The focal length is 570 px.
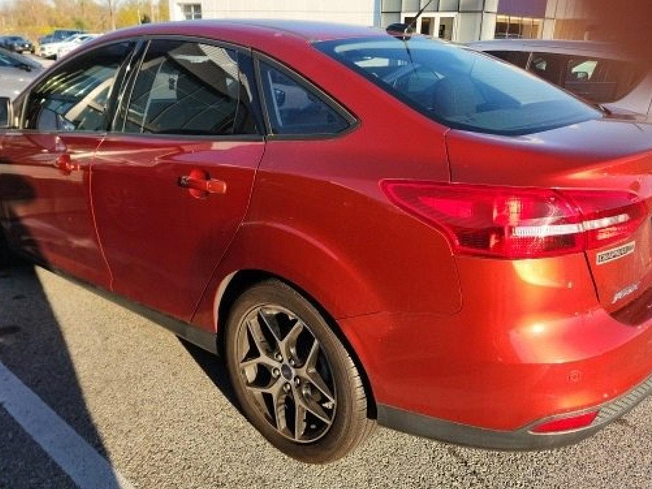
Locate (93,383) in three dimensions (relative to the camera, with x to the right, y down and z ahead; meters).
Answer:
(-1.11, 0.66, 2.80)

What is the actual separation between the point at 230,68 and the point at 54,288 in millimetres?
2256

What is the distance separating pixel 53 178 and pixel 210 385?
1.42 m

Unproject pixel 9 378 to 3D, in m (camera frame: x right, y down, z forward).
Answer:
(-1.52, 0.65, 2.83)

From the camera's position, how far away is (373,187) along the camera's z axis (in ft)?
5.94

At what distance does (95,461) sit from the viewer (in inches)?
90.7

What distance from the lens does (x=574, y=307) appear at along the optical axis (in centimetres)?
168

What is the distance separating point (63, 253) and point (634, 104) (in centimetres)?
301

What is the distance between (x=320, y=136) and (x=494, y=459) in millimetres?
1451

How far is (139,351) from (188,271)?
0.84m

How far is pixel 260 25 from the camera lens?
2507 mm

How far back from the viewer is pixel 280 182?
205cm

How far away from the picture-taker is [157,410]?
2602mm

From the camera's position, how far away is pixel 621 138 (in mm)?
1899

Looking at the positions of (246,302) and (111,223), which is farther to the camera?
(111,223)

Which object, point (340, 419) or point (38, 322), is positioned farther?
point (38, 322)

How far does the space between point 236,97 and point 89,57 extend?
4.25 ft

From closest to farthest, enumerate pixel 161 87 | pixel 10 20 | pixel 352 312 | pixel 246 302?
pixel 352 312 < pixel 246 302 < pixel 161 87 < pixel 10 20

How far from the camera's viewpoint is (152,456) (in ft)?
7.63

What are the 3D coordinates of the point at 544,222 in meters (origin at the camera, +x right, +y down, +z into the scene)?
(0.62, -0.06, 1.60)

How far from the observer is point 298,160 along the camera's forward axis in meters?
2.02

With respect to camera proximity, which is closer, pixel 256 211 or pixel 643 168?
pixel 643 168

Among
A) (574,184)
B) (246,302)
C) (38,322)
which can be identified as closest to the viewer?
(574,184)
